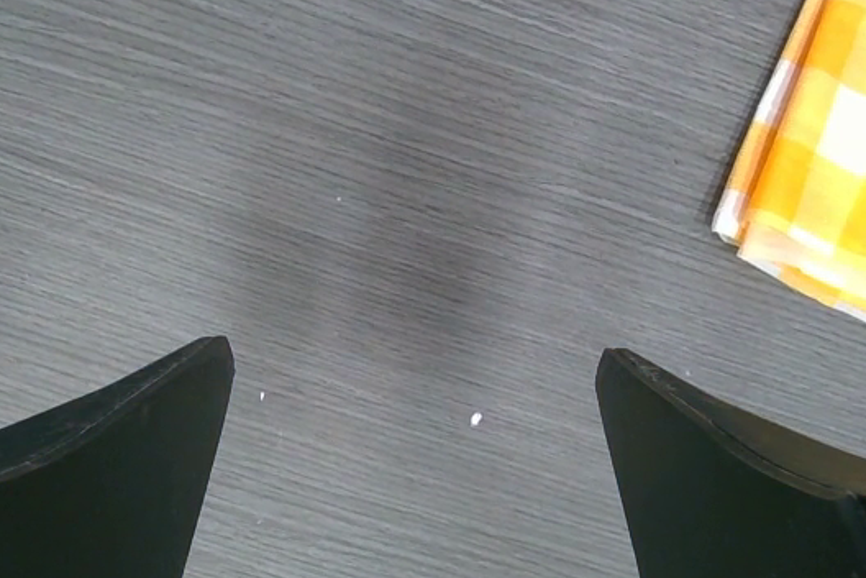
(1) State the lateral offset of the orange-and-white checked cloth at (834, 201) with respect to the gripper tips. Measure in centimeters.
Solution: right 14.8 centimeters
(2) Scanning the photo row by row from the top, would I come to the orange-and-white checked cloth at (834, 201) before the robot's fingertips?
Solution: yes
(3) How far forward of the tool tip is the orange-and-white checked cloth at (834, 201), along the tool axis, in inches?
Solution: 3.4 inches
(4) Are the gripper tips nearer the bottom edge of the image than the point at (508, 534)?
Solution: no
